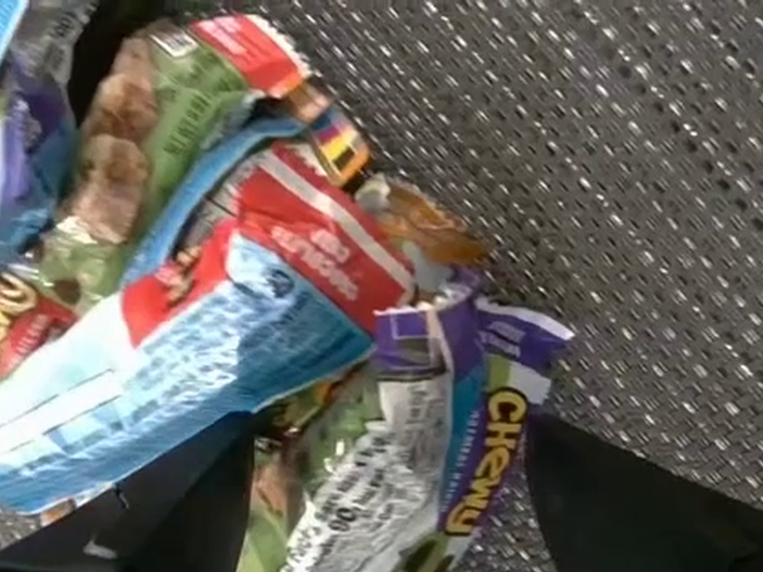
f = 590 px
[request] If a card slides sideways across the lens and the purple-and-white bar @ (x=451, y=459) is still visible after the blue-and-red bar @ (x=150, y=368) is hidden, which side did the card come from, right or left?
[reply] left
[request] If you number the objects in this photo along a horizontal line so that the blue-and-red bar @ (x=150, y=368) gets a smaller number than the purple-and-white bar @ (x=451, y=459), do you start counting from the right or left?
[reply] left
